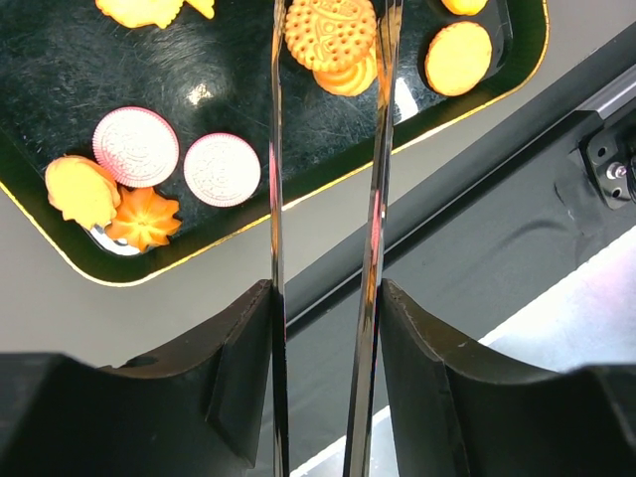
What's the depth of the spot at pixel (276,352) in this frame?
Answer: 5.4 inches
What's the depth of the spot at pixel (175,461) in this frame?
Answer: 2.4 inches
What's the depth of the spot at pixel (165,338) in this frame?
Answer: 11.1 inches
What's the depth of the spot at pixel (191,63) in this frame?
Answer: 8.4 inches
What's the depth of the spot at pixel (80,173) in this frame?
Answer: 8.1 inches
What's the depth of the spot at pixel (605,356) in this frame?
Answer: 15.1 inches
